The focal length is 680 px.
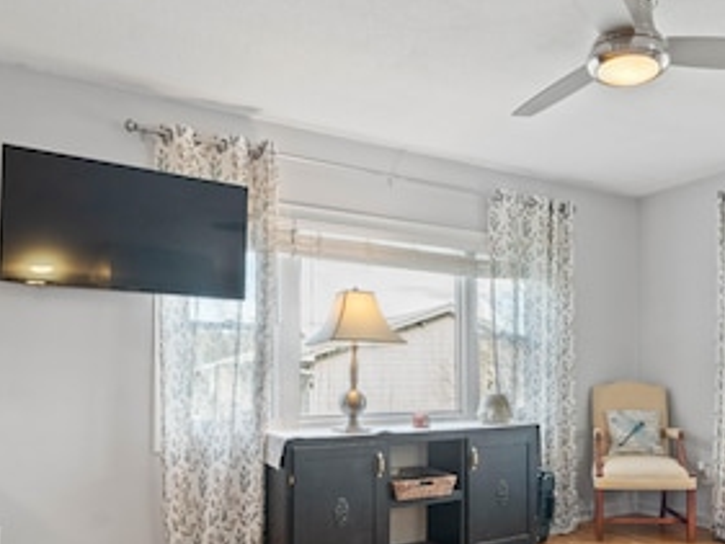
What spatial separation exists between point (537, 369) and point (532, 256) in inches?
29.0

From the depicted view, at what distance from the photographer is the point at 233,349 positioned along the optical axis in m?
3.55

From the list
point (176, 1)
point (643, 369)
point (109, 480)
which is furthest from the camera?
point (643, 369)

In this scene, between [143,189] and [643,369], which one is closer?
[143,189]

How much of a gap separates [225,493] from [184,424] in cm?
39

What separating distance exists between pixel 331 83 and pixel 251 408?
1589 millimetres

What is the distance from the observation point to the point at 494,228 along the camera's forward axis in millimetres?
4301

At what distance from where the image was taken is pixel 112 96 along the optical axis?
142 inches

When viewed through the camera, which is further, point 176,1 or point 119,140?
point 119,140

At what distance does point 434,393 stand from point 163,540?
5.50 feet

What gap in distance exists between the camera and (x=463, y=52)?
295cm

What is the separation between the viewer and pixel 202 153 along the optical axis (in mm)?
3648

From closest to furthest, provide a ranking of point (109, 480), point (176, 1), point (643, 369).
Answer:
point (176, 1) → point (109, 480) → point (643, 369)

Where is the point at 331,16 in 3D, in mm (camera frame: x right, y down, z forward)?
(-72, -919, 2782)

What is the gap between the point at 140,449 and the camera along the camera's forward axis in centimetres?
343

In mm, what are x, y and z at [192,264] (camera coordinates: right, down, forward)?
(-732, -5, 3405)

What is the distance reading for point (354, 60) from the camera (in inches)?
122

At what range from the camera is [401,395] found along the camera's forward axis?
13.3 ft

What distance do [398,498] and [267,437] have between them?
29.3 inches

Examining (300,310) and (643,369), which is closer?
(300,310)

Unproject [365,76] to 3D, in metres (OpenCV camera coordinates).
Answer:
(0.05, -0.84, 3.24)

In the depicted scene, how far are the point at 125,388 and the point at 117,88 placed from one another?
1374 mm

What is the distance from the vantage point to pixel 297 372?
12.4 feet
